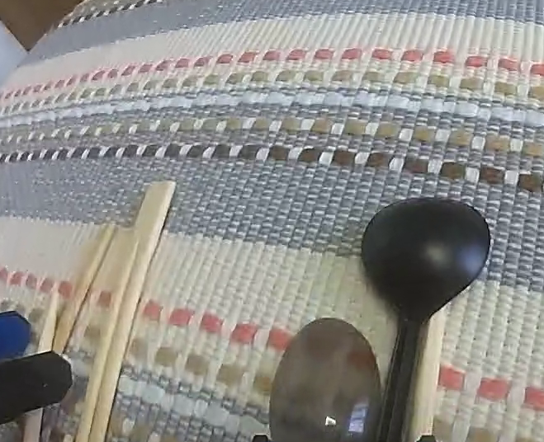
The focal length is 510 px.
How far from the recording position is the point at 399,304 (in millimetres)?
140

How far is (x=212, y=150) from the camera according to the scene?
208mm

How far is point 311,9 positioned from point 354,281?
5.95 inches

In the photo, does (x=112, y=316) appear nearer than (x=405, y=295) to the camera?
No

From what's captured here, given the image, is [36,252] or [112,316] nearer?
[112,316]

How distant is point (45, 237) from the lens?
0.225 metres

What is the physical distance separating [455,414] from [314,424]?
40 mm

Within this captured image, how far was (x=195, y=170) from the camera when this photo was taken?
20.5 cm

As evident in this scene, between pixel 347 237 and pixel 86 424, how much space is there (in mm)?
112

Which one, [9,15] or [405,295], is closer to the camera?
[405,295]

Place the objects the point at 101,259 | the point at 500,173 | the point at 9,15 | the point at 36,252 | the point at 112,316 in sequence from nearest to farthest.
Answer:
1. the point at 500,173
2. the point at 112,316
3. the point at 101,259
4. the point at 36,252
5. the point at 9,15

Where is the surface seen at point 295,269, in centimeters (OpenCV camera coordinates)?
(0.7, 1.6, 16.4)

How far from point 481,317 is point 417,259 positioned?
0.082 feet

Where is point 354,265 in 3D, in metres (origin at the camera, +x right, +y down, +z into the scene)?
(0.026, 0.014, 0.157)

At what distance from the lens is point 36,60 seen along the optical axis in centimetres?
34.2

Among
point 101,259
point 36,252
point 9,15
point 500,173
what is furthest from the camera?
point 9,15

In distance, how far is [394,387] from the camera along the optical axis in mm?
131

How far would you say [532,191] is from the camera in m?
0.147

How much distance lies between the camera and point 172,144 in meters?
0.220

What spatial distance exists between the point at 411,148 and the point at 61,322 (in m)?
0.151

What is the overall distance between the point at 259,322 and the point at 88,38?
0.260 m

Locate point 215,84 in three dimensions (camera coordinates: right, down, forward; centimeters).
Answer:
(-2.7, -6.4, 23.1)

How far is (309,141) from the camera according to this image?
0.190m
